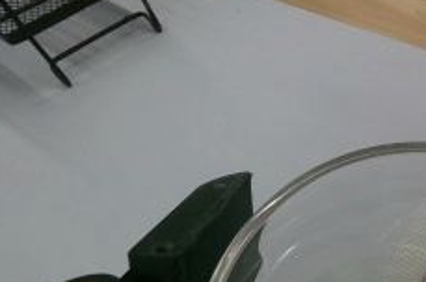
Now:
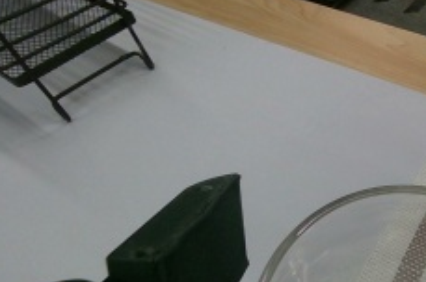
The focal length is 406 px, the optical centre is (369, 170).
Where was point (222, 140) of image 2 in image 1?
[235, 108]
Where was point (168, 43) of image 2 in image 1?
[177, 5]
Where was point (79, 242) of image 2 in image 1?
[75, 217]
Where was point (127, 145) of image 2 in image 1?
[131, 113]
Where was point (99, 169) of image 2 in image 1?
[100, 138]
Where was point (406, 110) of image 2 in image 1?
out of view
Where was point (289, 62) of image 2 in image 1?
[309, 26]
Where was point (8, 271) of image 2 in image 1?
out of view
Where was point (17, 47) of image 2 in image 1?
out of view
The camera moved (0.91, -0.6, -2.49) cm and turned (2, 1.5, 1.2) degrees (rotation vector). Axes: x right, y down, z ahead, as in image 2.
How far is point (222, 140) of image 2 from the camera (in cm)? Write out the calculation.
In image 1: (235, 108)
Lens distortion: small
With the camera's turn undone = (235, 108) rotated by (-2, -1.5, -1.2) degrees = (223, 125)
Shift in y = 125 - 140 = -15 px
Pixels from centre = 125 - 170 = -45 px
Depth = (focal length * move down - pixels from centre * move ahead) / shift = (406 * (-0.6) - (-45) * (-2.49)) / (-15) = (-243.6 - 112.05) / (-15) = -355.65 / (-15) = 23.7 cm
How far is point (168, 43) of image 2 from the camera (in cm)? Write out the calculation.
In image 1: (177, 5)
Lens distortion: small
With the camera's turn undone = (177, 5) rotated by (-2, -1.5, -1.2) degrees = (163, 23)
Shift in y = 23 - 43 = -20 px
Pixels from centre = 23 - 170 = -147 px
Depth = (focal length * move down - pixels from centre * move ahead) / shift = (406 * (-0.6) - (-147) * (-2.49)) / (-20) = (-243.6 - 366.03) / (-20) = -609.63 / (-20) = 30.5 cm
